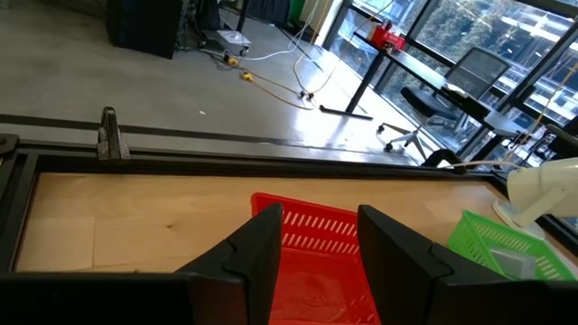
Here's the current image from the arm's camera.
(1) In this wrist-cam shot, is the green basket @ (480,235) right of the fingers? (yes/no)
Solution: yes
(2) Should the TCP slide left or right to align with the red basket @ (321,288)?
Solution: right
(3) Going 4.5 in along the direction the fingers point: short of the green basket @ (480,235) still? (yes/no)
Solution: yes
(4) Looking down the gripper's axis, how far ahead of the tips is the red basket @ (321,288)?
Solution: 0.12 m
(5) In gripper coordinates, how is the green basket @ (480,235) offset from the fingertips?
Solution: 0.26 m right, then 0.18 m down, then 0.26 m forward
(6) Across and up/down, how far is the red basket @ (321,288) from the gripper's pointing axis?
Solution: 0.02 m right, then 0.15 m down
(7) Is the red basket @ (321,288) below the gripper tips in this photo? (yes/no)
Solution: yes
